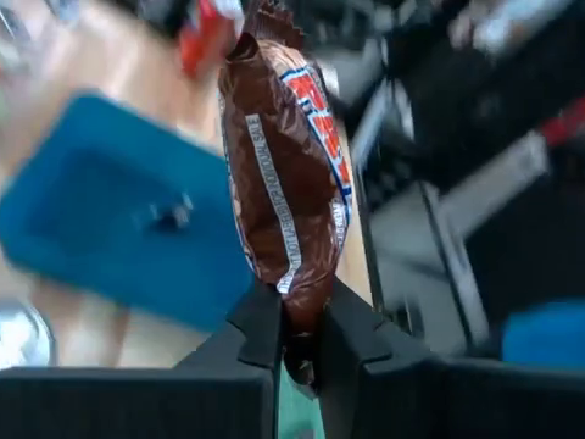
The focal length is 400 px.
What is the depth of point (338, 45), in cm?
66.2
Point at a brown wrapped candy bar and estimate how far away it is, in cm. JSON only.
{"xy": [290, 171], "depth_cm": 8.2}
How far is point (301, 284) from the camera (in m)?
0.086
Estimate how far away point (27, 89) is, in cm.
44.5
